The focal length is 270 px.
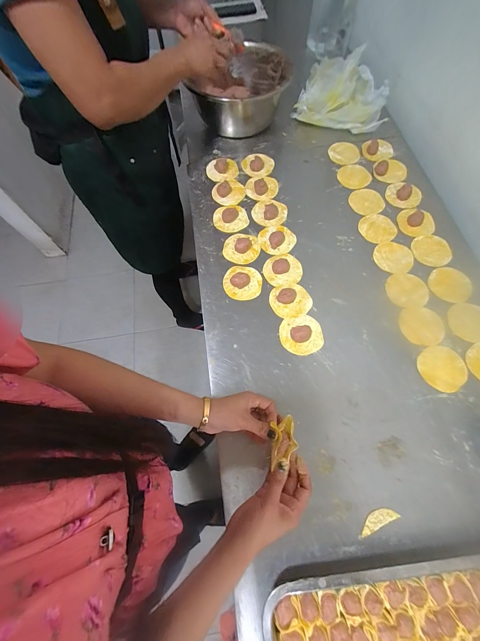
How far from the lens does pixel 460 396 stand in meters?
0.471

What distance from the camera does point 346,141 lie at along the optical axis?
72.3 cm

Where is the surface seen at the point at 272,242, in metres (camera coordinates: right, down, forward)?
(0.072, -0.170, 0.590)

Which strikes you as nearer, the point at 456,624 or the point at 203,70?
the point at 456,624

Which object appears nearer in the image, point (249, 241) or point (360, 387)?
point (360, 387)

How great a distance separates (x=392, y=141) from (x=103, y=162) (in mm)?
749

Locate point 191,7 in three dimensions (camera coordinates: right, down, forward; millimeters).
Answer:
(-106, -676, 581)

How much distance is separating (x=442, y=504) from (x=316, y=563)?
0.696 feet

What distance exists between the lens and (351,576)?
0.345 meters

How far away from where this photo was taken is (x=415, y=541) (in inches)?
15.60

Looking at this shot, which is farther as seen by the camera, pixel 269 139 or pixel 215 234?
pixel 269 139

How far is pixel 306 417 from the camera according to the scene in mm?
464

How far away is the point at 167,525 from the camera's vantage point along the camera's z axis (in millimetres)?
329

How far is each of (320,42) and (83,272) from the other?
4.679ft

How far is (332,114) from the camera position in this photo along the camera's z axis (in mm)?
717

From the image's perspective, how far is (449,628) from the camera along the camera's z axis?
335 mm

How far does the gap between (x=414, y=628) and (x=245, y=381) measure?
377mm

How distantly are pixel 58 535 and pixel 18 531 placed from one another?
0.096 ft

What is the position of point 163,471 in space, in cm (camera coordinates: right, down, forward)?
(-10.2, 20.0, 35.8)

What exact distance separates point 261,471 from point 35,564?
1.088 ft

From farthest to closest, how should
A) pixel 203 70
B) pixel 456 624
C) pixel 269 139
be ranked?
pixel 269 139 > pixel 203 70 > pixel 456 624

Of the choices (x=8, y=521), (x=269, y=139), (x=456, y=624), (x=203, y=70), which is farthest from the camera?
(x=269, y=139)

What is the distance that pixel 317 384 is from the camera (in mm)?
484
